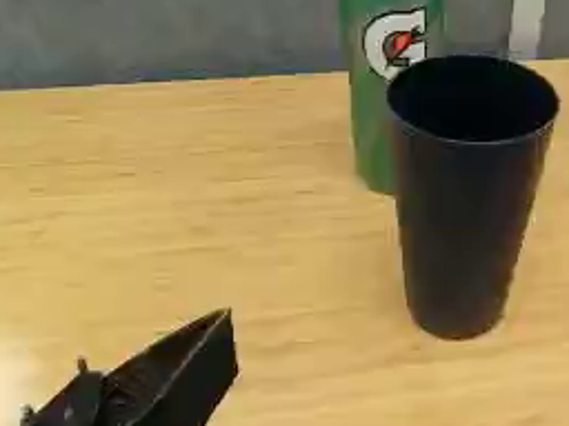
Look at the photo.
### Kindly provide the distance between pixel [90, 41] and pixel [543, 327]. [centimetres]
about 58.2 centimetres

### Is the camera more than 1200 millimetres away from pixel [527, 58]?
no

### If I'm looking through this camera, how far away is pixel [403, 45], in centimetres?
about 36.9 centimetres

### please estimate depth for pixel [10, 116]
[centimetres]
about 65.3 centimetres

